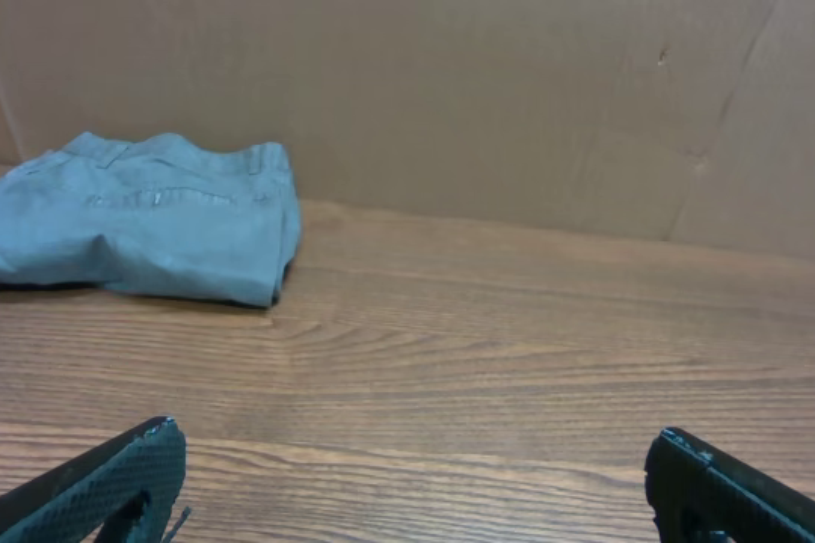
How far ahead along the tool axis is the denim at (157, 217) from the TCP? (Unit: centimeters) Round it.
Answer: 33 centimeters
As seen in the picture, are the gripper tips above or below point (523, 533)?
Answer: Above
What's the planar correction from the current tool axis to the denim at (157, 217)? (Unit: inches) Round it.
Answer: Left: 9 inches, down: 3 inches
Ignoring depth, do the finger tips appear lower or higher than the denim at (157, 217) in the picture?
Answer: Lower
